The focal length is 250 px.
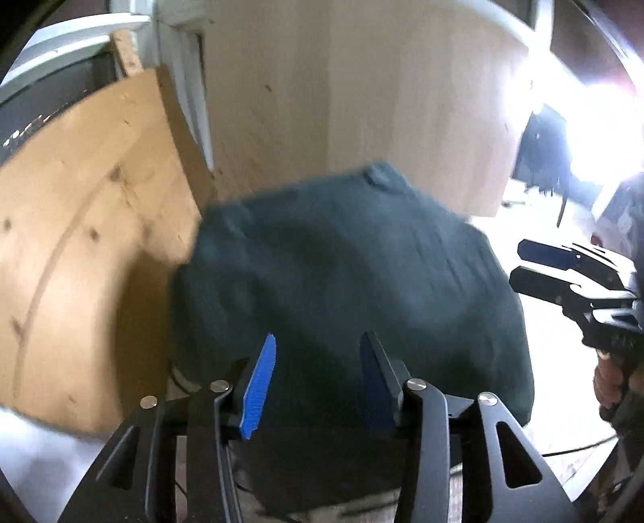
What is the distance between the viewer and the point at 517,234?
465 mm

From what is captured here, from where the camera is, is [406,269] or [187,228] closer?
[406,269]

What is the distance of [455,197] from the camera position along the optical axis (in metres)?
0.422

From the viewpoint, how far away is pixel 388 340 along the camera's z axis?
0.486ft

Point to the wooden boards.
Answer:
(81, 249)

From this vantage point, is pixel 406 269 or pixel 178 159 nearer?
pixel 406 269

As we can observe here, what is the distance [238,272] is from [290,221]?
53 millimetres

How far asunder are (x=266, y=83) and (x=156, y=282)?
0.297 m

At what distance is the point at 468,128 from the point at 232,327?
44.7cm

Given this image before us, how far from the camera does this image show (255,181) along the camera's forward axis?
0.378m

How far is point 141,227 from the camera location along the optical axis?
0.742 ft

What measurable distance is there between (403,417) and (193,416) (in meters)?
0.063

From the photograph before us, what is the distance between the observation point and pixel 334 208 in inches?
7.34

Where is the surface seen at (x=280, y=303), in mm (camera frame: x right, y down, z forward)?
(-25, 20, 156)

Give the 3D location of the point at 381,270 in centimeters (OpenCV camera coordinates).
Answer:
(4.2, -0.1, 16.5)

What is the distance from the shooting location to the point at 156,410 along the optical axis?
5.8 centimetres

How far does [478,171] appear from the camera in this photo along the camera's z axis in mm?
376

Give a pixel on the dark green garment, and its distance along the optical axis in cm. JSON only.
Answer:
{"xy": [346, 281], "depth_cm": 16.2}

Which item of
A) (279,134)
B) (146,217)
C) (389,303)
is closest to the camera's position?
(389,303)
